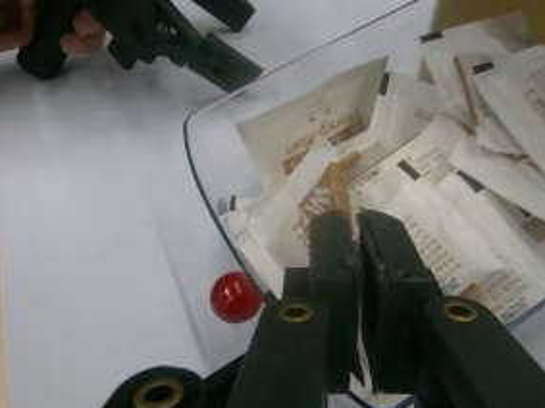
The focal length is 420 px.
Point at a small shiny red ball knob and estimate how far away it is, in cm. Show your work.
Pixel: (233, 297)
Endpoints: (219, 277), (248, 320)
Span in the image = sqrt((248 - 219)^2 + (320 - 277)^2) = 52 px
True span: about 1.7 cm
Distance from the camera = focal length * true span / span in the image = 420 * 1.7 / 52 = 13.7 cm
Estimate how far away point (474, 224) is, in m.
0.129
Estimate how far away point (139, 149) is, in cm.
23.0
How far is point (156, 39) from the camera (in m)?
0.210
